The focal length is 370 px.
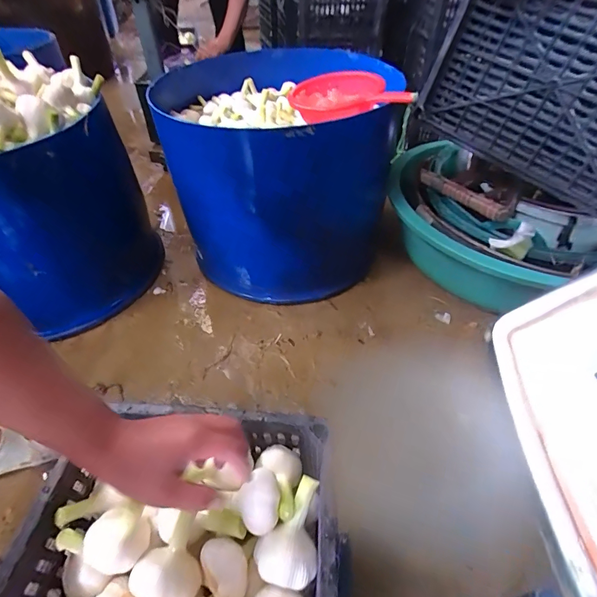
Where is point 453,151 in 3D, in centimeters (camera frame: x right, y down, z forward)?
(44.5, -42.2, 105.0)

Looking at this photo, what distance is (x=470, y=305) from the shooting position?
38.31 inches

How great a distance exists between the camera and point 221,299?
1.05m

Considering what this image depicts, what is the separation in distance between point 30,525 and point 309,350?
24.70 inches

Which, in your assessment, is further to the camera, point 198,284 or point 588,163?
point 198,284

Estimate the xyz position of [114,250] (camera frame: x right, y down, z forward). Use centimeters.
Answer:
(-49.3, -13.0, 98.2)

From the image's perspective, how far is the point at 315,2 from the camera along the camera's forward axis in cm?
140.6

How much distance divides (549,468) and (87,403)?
0.31 m

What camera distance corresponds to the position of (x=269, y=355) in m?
0.89

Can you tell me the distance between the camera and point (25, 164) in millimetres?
689

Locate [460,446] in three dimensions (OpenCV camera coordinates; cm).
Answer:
(31.6, 29.0, 71.6)

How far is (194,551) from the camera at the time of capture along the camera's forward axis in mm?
390

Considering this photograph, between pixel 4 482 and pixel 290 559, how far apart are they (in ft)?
2.14

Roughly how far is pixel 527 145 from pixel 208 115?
81.6cm

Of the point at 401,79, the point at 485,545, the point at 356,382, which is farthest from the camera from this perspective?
the point at 401,79

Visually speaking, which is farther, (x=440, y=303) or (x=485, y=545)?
(x=440, y=303)

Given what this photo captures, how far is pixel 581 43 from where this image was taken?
1.881 feet

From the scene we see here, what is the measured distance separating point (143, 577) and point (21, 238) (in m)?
0.69

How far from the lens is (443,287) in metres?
1.00

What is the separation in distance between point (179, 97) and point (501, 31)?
83.1 cm

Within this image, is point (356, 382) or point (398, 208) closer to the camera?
point (356, 382)

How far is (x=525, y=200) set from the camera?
866mm

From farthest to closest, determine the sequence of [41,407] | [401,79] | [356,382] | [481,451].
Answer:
1. [401,79]
2. [356,382]
3. [481,451]
4. [41,407]
